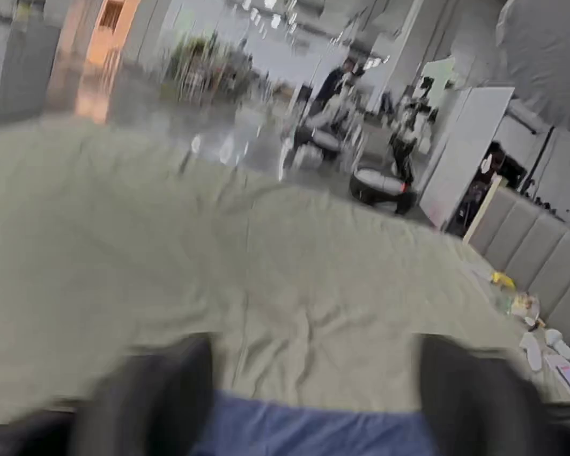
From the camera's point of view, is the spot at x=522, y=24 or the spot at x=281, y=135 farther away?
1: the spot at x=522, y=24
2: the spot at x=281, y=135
2
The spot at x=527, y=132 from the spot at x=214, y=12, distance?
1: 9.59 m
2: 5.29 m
1
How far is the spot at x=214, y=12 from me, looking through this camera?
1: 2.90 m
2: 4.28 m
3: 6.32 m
3
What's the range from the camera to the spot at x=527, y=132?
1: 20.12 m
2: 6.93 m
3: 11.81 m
2
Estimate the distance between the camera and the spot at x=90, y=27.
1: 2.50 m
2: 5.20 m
2
